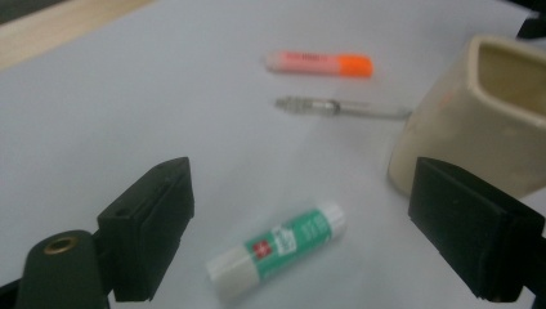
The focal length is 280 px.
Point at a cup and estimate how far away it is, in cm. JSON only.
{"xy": [474, 128], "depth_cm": 15.9}
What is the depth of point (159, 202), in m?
0.072
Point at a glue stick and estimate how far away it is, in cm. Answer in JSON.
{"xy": [255, 260], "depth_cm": 16.8}
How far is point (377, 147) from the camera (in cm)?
26.1
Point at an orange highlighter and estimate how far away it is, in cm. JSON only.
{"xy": [348, 65], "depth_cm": 30.5}
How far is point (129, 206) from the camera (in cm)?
6.6
